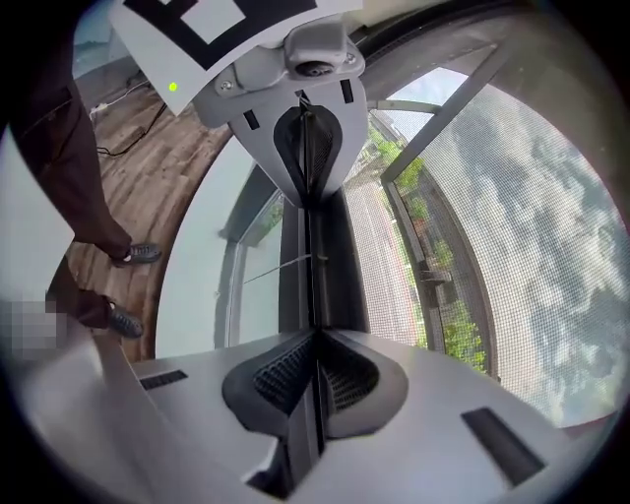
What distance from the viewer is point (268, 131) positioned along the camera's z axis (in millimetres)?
78

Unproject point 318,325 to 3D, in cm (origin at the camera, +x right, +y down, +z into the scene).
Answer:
(-0.1, 5.7, 11.4)

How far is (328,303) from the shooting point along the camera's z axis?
0.388 ft

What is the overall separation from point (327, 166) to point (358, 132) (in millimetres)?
36

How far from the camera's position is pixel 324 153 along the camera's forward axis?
0.372 feet

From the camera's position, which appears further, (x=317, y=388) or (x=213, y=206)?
(x=213, y=206)

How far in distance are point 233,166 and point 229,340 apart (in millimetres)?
1312

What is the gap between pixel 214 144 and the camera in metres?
1.040

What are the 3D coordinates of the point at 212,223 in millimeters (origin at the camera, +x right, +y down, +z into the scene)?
(-686, -202, 818)

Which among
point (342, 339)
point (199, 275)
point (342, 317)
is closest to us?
point (342, 339)

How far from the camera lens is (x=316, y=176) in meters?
0.124

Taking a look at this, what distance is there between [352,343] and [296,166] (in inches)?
5.26

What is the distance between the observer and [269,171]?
0.346 ft

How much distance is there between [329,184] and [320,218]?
0.034m

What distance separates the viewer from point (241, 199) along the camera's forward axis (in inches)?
23.35

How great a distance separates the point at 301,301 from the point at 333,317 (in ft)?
0.099

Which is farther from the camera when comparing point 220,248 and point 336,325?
point 220,248

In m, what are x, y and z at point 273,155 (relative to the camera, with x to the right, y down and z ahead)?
(-0.034, -0.074, 0.095)

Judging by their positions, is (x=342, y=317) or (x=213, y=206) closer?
(x=342, y=317)

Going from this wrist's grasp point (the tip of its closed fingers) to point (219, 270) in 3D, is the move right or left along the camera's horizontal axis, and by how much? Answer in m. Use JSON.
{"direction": "left", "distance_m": 0.582}

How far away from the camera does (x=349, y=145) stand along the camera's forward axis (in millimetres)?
95

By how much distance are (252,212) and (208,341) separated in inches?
27.96

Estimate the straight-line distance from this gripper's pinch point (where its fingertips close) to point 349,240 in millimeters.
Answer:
75

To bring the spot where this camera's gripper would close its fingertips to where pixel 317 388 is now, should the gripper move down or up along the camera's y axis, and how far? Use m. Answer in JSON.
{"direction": "down", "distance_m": 0.053}

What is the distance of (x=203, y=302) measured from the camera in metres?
0.659

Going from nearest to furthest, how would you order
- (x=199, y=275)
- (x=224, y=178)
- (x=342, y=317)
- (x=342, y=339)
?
1. (x=342, y=339)
2. (x=342, y=317)
3. (x=199, y=275)
4. (x=224, y=178)

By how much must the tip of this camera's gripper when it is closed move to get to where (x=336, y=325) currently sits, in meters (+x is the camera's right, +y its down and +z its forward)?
(0.020, 0.002, 0.004)
